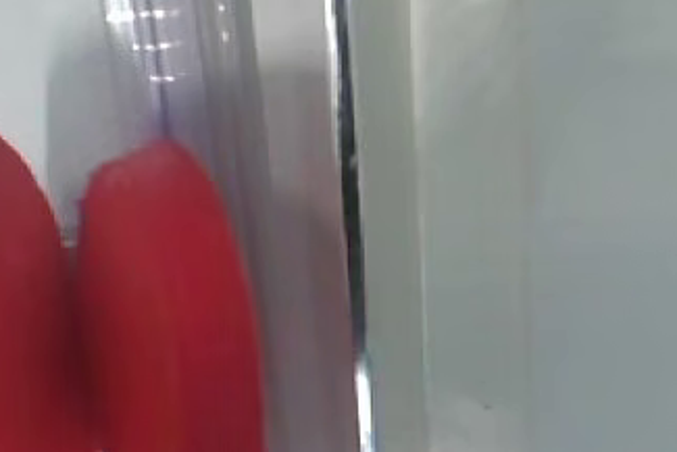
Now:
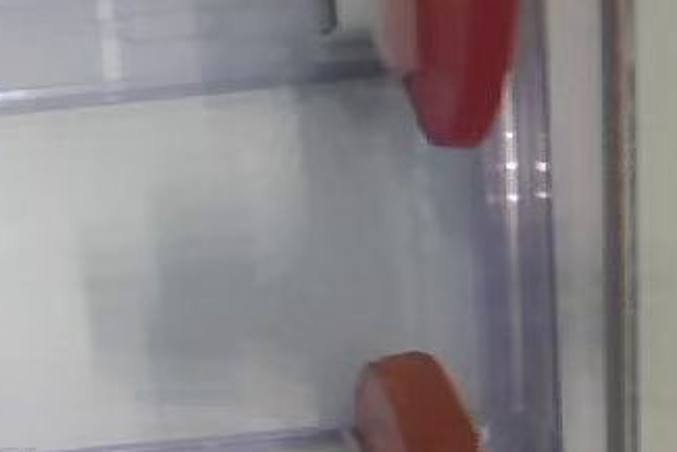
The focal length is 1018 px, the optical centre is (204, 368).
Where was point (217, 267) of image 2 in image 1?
out of view
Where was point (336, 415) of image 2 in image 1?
out of view
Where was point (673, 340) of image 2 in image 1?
out of view
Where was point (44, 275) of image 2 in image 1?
out of view
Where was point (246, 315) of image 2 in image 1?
out of view
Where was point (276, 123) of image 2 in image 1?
out of view
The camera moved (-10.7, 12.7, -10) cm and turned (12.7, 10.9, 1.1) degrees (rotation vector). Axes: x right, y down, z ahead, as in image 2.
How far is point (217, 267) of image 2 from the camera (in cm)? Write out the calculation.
In image 1: out of view, so can't triangulate
Depth by eye ≈ 28.1 cm
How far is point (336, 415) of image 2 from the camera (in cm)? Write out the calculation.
In image 1: out of view, so can't triangulate
Depth by eye ≈ 29.2 cm
